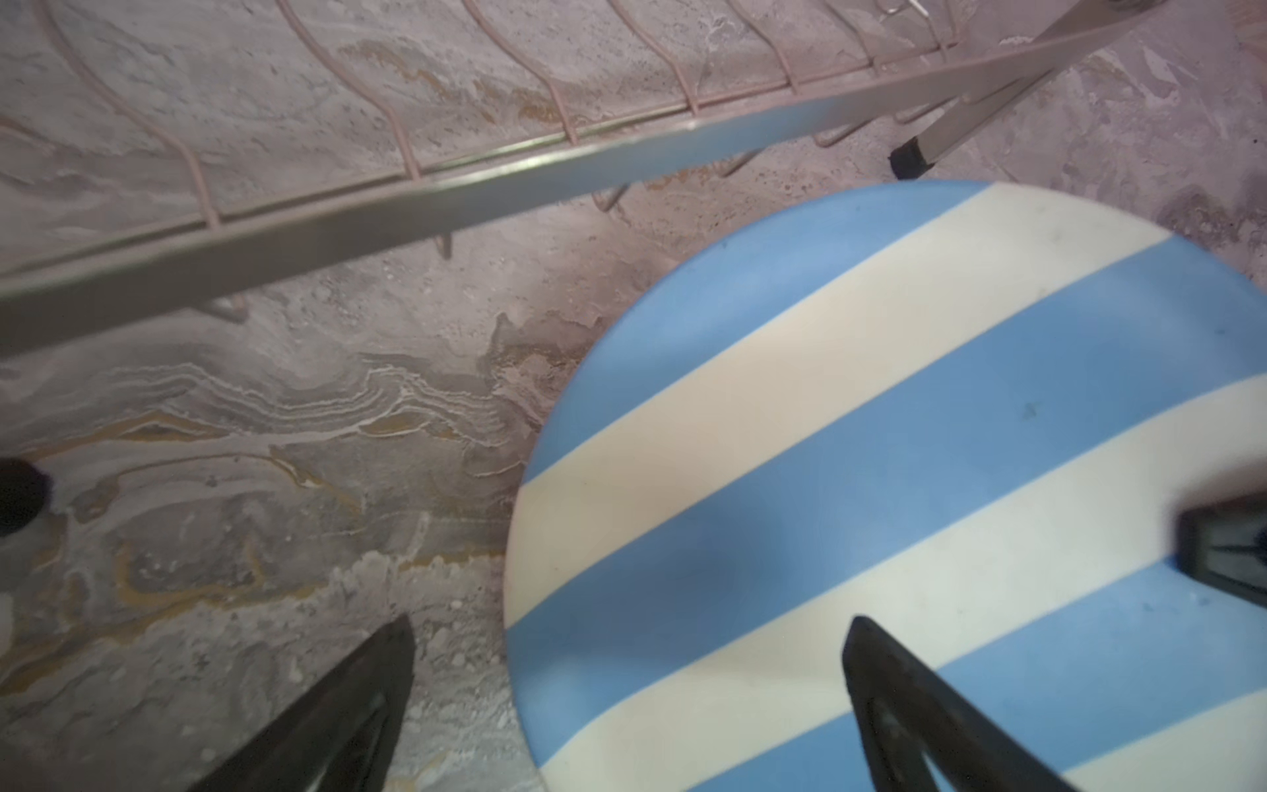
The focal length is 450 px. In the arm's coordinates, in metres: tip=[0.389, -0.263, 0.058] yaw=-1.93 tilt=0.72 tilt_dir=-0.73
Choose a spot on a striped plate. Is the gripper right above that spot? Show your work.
Striped plate: at (908, 416)
Going straight down, the gripper lands at: (600, 618)
Offset right in the image ≈ 0.067 m
Offset up in the image ≈ 0.046 m
Image right, in the arm's axes = (cos(yaw), sin(yaw)) = (cos(-1.93), sin(-1.93)) = (-0.352, -0.936)
Image up, in the arm's axes = (-sin(yaw), cos(yaw)) = (0.936, -0.352)
Move = offset right · image right + offset up · image up = 0.067 · (-0.352, -0.936) + 0.046 · (0.936, -0.352) = (0.019, -0.079) m
New position = tip + move = (0.389, -0.263) + (0.019, -0.079) = (0.408, -0.342) m
Distance to move = √(0.019² + (-0.079)²) = 0.081 m
Lined up (within 0.02 m)? 0.081 ≥ 0.02, so no
